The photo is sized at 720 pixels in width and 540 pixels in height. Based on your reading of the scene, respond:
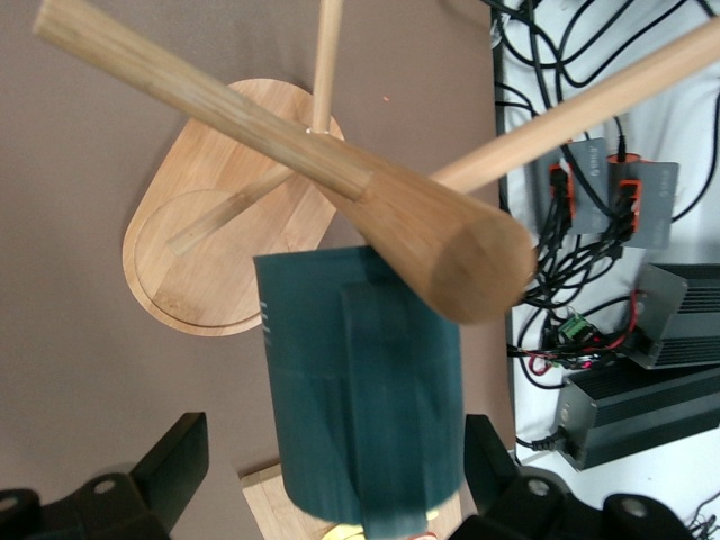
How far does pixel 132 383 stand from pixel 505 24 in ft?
1.455

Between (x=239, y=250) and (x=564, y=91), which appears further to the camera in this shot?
(x=564, y=91)

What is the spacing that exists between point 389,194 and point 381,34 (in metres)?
0.278

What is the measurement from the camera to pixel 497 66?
37.7 cm

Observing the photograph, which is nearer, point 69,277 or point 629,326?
point 69,277

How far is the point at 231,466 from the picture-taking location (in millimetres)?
451

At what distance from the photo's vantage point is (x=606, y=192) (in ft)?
1.332

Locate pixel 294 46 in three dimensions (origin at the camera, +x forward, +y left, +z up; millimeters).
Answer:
(317, 51, 167)

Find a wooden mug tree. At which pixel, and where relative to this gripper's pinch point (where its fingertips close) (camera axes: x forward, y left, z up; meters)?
(338, 169), offset (-0.049, -0.004, 0.090)

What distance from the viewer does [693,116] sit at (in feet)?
1.524

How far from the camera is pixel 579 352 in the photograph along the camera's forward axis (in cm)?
50.5

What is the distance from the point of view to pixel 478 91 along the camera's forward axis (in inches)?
14.70

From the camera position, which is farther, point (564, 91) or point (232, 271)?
point (564, 91)

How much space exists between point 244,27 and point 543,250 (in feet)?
1.120

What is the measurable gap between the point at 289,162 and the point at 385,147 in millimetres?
274

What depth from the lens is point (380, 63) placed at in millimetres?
340

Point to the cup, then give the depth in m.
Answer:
(361, 394), 0.128 m

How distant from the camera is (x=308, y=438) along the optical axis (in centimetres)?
14.5

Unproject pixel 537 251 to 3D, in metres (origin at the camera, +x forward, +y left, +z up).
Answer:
(0.408, -0.163, 0.022)
